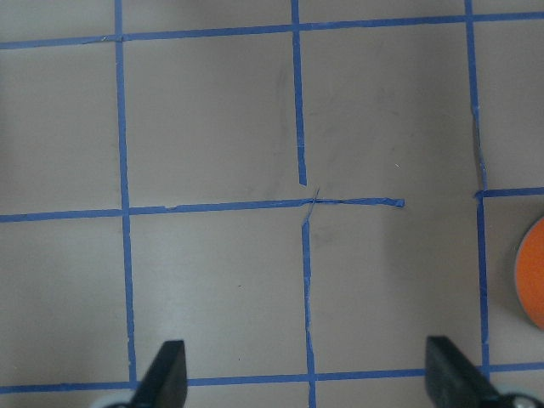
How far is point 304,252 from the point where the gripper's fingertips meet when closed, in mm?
376

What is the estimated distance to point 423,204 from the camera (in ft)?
1.749

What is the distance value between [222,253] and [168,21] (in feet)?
1.060

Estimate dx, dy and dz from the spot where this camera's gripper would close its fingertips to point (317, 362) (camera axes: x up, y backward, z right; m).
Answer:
(-0.156, -0.376, 0.048)

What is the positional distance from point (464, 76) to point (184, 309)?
0.493 meters

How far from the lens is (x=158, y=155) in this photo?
53.6 centimetres

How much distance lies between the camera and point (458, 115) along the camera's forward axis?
531 millimetres

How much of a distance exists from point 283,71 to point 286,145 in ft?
0.328

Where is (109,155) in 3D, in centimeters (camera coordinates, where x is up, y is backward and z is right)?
(6.7, -53.7, -22.3)

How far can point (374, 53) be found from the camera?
1.743ft

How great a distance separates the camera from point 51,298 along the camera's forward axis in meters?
0.539

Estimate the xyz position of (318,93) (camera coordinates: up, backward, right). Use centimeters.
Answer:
(15.2, -53.3, 6.1)

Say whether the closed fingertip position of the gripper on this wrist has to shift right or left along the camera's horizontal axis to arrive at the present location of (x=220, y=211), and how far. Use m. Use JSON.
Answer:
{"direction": "left", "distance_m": 0.083}

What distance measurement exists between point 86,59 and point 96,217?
0.704 ft

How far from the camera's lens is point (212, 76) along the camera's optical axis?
53.4cm

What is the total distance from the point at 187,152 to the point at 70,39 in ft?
0.731

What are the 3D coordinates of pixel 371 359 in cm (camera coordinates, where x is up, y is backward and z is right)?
(-20.9, -53.6, 13.3)

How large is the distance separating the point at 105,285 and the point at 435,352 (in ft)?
1.628

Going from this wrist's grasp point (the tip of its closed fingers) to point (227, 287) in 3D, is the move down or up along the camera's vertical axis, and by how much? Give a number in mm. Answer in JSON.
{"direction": "down", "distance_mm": 54}

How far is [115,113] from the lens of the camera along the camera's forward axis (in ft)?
1.759

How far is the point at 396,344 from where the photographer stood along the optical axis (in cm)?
53.6

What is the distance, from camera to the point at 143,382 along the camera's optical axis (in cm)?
11.6
